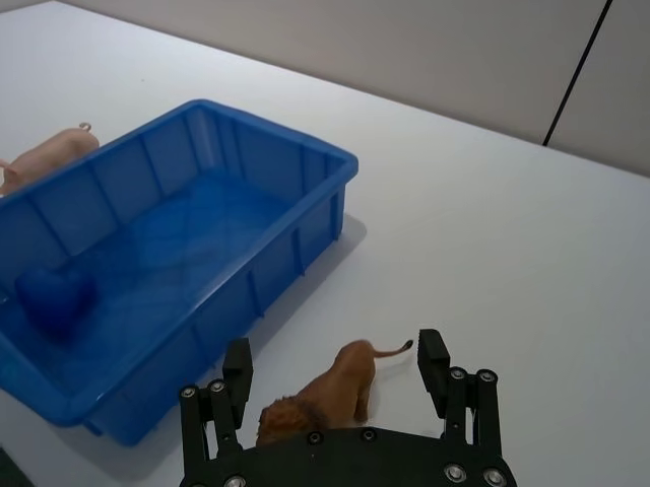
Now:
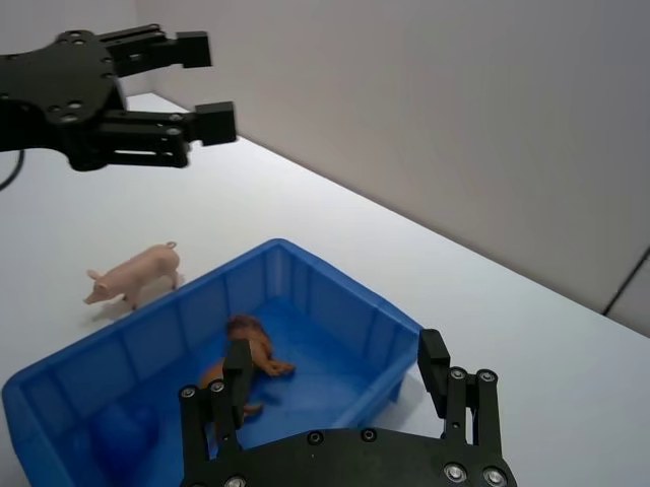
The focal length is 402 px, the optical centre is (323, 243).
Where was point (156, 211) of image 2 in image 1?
[75, 112]
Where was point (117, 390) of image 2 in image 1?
[46, 264]
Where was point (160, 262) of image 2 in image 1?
[76, 145]
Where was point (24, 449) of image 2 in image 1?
out of view
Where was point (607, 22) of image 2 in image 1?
out of view
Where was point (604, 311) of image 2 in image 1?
[544, 141]
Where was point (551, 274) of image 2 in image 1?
[490, 114]
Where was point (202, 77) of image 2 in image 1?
out of view
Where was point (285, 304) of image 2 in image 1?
[220, 174]
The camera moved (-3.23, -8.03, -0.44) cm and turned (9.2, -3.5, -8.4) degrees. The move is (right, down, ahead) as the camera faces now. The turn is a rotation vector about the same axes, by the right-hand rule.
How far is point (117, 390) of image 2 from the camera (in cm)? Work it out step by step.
Same point in image 1: (46, 264)
Lens distortion: small
With the camera's turn undone = (46, 264) rotated by (-9.2, 3.5, 8.4) degrees = (73, 289)
Shift in y = 289 − 390 = -101 px
Pixels from centre = 289 − 243 = 46 px
Depth = (focal length × move down − pixels from centre × move ahead) ÷ shift = (402 × (-8.03) − 46 × (-0.44)) ÷ (-101) = (-3228.06 − (-20.24)) ÷ (-101) = -3207.82 ÷ (-101) = 31.8 cm
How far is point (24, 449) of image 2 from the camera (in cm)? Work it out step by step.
Same point in image 1: out of view, so can't triangulate
Depth by eye ≈ 22.1 cm
